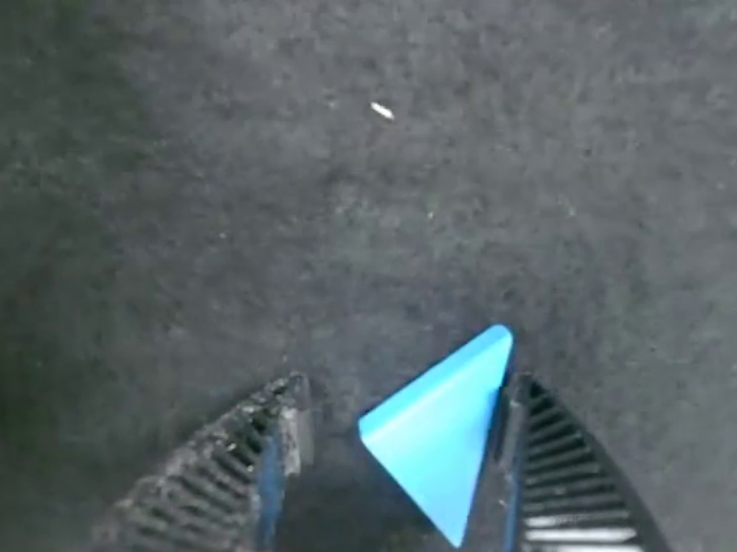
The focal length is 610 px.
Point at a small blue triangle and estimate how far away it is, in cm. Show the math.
Position in the image: (439, 430)
Endpoints: (372, 408), (487, 438)
Span in the image = √((487 - 372)² + (438 - 408)²) = 119 px
Real span ≈ 2.5 cm
Depth = focal length · real span / span in the image = 610 · 2.5 / 119 = 12.8 cm
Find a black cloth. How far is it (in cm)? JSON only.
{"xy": [575, 163], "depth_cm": 11.3}
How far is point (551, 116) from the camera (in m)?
0.109
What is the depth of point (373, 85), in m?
0.104
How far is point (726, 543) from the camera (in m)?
0.149
